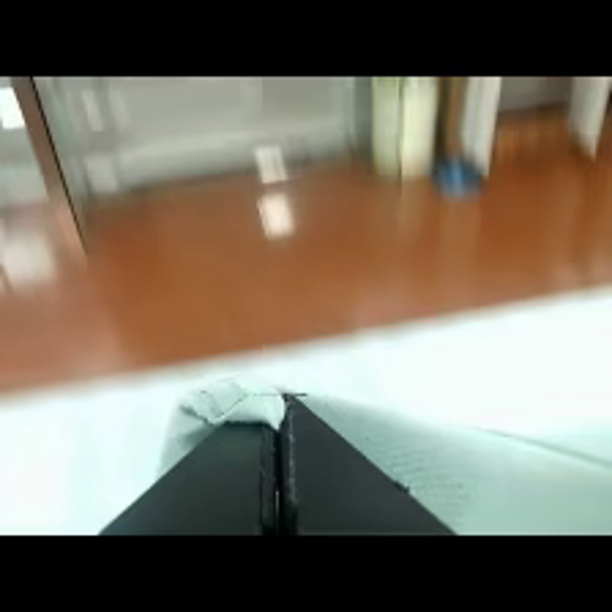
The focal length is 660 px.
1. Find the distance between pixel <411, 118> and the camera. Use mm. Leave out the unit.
1351
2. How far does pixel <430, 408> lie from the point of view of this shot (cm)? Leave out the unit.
85.8
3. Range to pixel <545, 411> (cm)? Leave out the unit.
84.3
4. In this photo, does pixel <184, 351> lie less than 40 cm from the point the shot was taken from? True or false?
False
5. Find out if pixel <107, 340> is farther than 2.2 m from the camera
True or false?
False
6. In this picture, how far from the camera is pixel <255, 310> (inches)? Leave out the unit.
40.8
